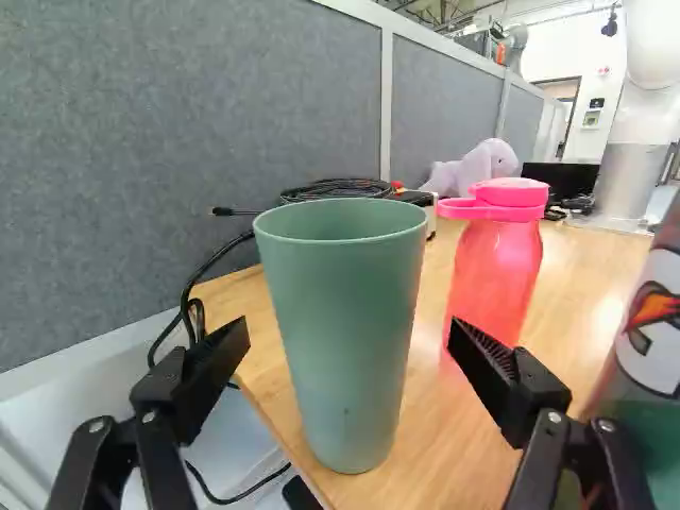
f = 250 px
distance from camera to the green cup at pixel (x=344, y=320)? Tell me briefly.
=> Approximately 4.3 in.
Taking the wooden table at pixel (x=457, y=456) as the reference, how far behind it is the pink bottle at pixel (x=497, y=261) in depth? Tell me briefly.
=> Looks like 1.0 in.
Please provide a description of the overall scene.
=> A green cup stands between two black gripper fingers, with a pink bottle and another bottle bearing a logo to its right. Behind them are coiled black cables, a pale lavender plush toy and a dark screen. Grey panels line the left side, and a white wall and large pipes are visible in the background.
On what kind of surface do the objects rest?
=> The objects rest on a light wood-coloured tabletop.
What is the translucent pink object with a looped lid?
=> A drinking bottle.
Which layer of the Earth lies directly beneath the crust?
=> The mantle lies directly beneath the Earth's crust.
Say the depth of the grey partition at pixel (x=191, y=138). Answer in a sentence.
=> The camera is 15.1 in from the grey partition at pixel (x=191, y=138).
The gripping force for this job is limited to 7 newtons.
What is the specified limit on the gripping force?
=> The gripping force is limited to 7 newtons.
